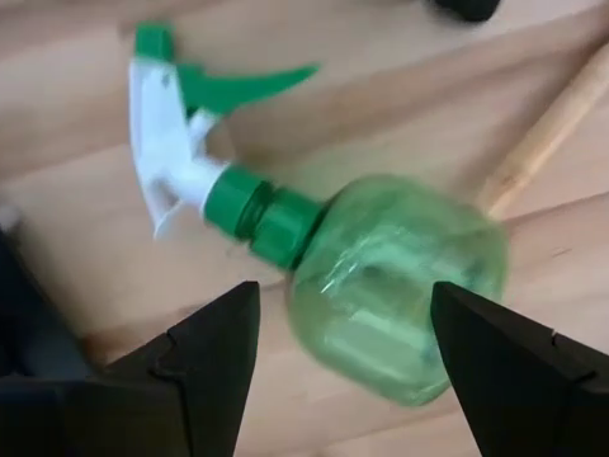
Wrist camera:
If a sideways scanning beam hits the translucent green plastic spray bottle at (366, 246) after the green cap at (261, 213), is it travelling toward the right or left?
Answer:
right
Suppose the translucent green plastic spray bottle at (366, 246) is dragged straight away from the green cap at (261, 213). Which way does it move in the camera's view, right or left?
Answer:
right
